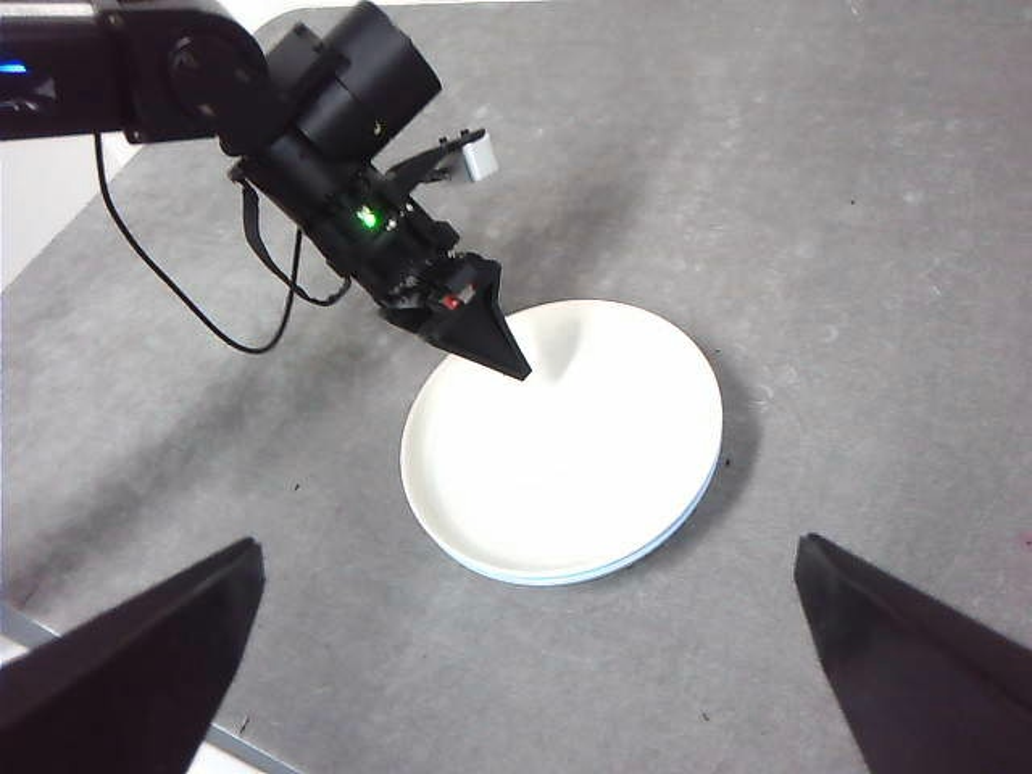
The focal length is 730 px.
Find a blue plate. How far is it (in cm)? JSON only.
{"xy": [681, 515], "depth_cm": 40.9}
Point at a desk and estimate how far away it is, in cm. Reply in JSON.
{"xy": [840, 195], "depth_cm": 55.4}
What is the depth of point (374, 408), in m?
0.543
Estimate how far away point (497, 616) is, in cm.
43.1
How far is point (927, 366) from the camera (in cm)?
45.5
